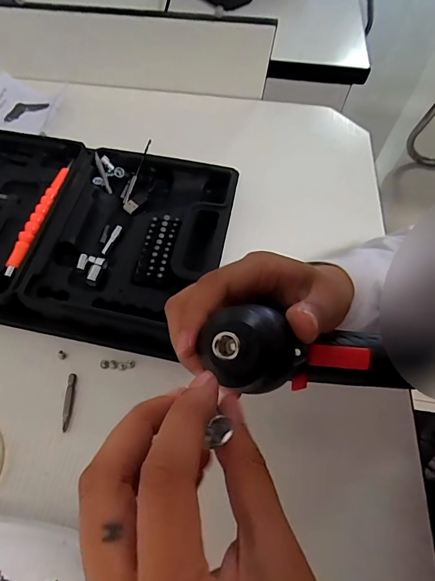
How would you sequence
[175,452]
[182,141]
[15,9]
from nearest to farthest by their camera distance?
[175,452], [15,9], [182,141]

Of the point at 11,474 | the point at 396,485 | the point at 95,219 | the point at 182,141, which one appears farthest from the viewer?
the point at 182,141

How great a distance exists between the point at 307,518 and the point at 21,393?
0.25 m

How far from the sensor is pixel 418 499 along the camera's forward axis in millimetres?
306

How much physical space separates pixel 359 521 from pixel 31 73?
658 millimetres

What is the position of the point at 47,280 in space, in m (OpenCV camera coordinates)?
(-0.155, -0.009, 0.340)

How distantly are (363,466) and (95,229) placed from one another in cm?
31.7

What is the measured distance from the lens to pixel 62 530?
239 mm

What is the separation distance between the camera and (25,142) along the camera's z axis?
437mm

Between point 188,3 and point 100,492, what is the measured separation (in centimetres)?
84.7

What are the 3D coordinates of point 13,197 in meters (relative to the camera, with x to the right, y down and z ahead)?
(-0.222, -0.099, 0.406)

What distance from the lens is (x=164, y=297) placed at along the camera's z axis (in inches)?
13.87

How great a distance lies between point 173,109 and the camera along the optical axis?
1.946 feet

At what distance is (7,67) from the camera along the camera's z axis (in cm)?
54.2

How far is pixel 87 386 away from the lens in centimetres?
32.6

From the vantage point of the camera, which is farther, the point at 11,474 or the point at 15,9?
the point at 15,9

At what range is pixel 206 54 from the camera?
1.734 feet

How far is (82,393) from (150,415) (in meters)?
0.20

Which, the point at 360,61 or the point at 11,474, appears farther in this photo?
the point at 360,61

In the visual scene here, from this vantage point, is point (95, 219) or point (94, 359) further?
point (95, 219)

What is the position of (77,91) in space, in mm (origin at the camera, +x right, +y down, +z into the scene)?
(-211, -293, 574)

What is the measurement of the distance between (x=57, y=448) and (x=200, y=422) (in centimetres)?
22.2

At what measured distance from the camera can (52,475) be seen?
283mm
